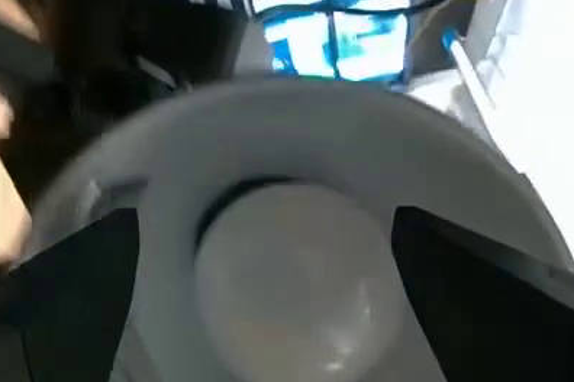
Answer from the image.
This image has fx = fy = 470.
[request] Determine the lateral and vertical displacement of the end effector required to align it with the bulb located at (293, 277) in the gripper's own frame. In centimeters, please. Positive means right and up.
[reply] 1.0, -3.2
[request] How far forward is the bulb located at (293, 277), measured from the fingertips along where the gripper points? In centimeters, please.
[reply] 2.5
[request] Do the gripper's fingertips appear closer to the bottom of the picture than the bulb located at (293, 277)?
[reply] no
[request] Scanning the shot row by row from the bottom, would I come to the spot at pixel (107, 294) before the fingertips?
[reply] yes
